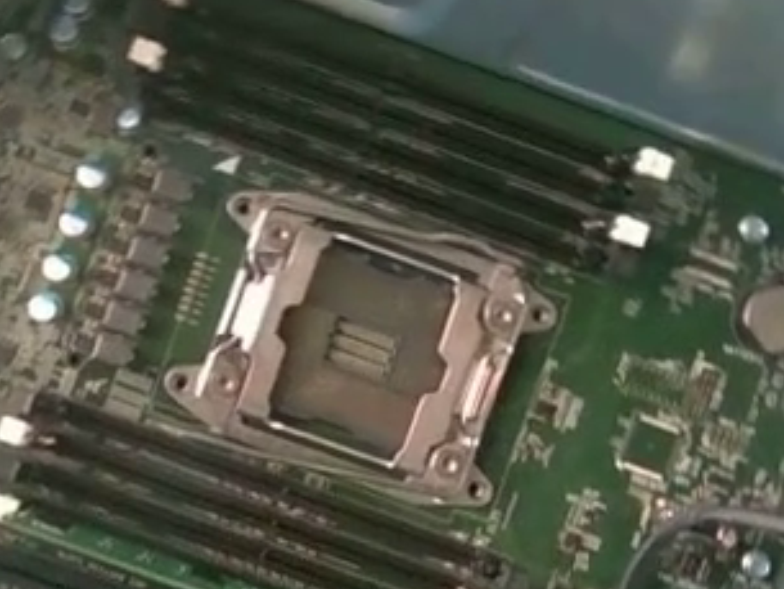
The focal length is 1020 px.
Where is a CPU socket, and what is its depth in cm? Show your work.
Position in the image: (366, 340)
Edge pixels: (229, 298), (495, 394)
Size in the image = √((495 − 229)² + (394 − 298)²) = 283 px
Real size ≈ 8.4 cm
Depth = focal length × real size / size in the image = 1020 × 8.4 / 283 = 30.3 cm
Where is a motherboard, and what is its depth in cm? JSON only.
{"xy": [302, 348], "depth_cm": 30.1}
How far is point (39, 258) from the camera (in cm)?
30.5
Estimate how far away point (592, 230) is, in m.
0.298
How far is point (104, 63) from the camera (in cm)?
30.4
